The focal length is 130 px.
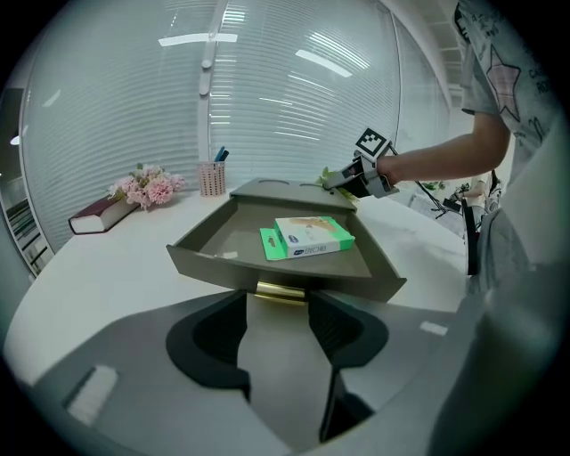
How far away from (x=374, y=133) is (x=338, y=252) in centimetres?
27.5

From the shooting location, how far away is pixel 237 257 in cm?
15.4

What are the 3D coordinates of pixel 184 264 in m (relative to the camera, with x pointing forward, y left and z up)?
(0.112, 0.099, -0.039)

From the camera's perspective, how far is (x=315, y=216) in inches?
9.32

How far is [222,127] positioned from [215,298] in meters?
0.505

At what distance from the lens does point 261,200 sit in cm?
23.9

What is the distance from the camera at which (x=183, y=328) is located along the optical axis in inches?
1.57

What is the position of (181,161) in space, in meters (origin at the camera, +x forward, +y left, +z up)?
(0.355, 0.343, 0.213)

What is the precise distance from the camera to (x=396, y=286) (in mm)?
101

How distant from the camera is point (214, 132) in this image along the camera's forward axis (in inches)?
14.27

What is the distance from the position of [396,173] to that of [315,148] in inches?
15.29

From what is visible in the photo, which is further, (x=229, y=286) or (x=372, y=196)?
(x=372, y=196)

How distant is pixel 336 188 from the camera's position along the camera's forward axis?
1.093 feet

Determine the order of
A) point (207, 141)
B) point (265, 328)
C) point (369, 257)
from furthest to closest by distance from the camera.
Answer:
1. point (207, 141)
2. point (369, 257)
3. point (265, 328)

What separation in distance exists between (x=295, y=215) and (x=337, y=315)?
0.627 ft

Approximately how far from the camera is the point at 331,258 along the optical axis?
0.543 ft

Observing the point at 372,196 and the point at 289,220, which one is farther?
the point at 372,196

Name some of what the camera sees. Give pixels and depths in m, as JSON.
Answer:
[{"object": "gold handle", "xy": [280, 291], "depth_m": 0.099}]
